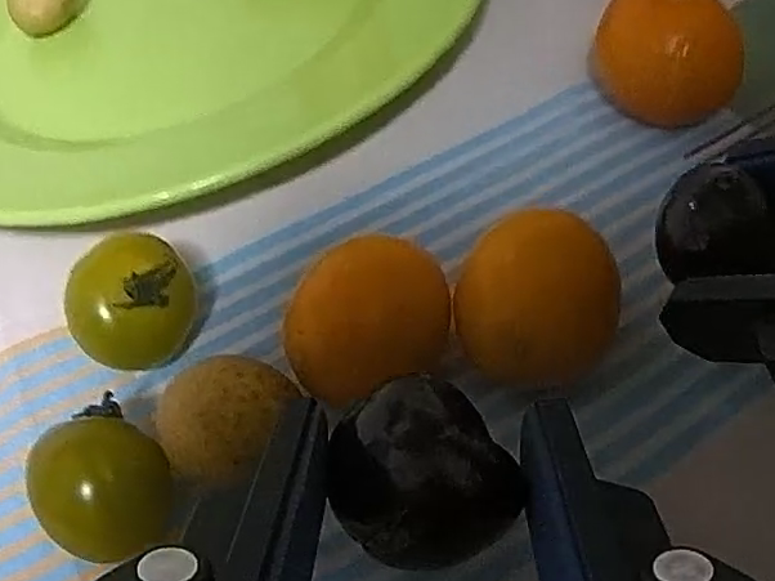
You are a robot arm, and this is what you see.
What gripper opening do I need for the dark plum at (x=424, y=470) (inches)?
It measures about 1.0 inches.

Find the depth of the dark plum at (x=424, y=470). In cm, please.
Roughly 10.8 centimetres.

